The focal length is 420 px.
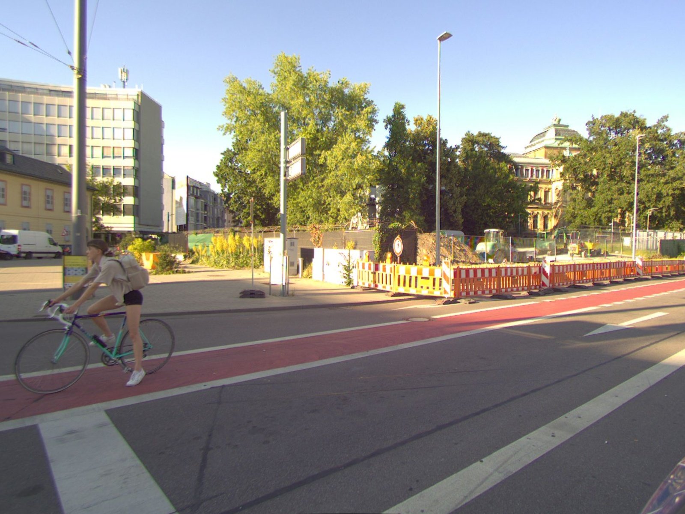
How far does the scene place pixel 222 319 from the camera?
31.4 feet

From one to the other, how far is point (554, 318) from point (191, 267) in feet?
74.8

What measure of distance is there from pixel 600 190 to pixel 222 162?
59772 mm

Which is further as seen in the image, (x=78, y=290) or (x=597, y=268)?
(x=597, y=268)

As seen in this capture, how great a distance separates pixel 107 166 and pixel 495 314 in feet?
262

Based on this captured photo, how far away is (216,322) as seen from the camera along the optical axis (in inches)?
358

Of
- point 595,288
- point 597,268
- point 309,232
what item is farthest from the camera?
point 309,232

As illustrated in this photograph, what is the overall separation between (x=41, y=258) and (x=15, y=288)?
28.5 m

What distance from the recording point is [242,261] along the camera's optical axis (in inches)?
1061

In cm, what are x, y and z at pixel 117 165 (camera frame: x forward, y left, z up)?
(7448, 3901, 1526)

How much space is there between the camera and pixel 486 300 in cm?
1336

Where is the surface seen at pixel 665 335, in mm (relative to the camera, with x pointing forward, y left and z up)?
(7472, -5760, -1343)

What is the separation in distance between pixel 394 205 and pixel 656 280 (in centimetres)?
3238

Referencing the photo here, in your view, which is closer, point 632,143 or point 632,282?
point 632,282

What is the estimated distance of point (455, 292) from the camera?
44.3 ft

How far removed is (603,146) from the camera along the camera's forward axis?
2720 inches

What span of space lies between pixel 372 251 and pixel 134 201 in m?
70.8

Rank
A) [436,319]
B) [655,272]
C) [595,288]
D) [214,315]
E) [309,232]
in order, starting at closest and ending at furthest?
1. [436,319]
2. [214,315]
3. [595,288]
4. [309,232]
5. [655,272]

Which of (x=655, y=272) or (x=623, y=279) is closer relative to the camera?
(x=623, y=279)

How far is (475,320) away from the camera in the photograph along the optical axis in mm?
9405

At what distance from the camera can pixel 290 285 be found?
16.4 meters

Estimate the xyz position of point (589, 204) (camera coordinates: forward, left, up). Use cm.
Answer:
(7564, -4445, 909)

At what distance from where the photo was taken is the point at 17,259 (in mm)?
36150
